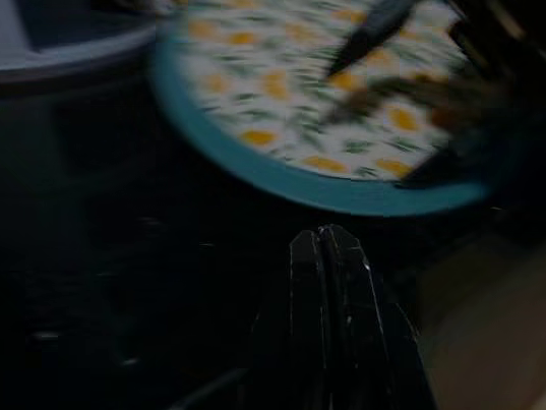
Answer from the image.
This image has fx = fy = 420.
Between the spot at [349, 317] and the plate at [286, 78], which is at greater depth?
plate at [286, 78]
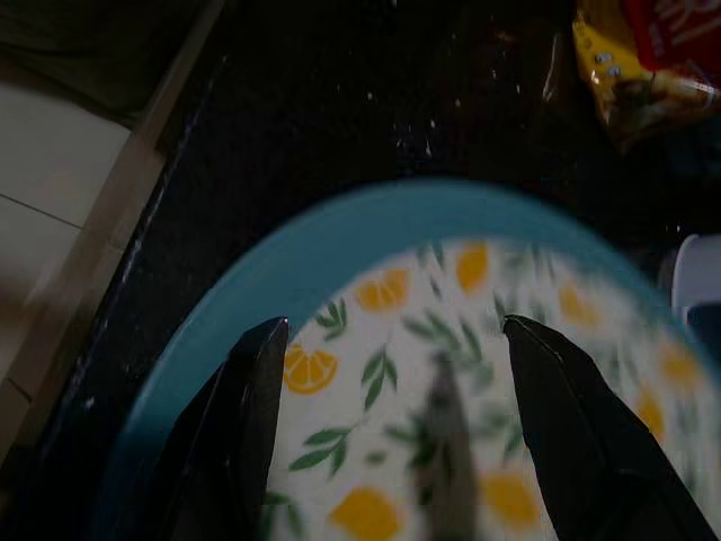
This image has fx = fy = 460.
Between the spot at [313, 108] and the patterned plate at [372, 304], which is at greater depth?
spot at [313, 108]
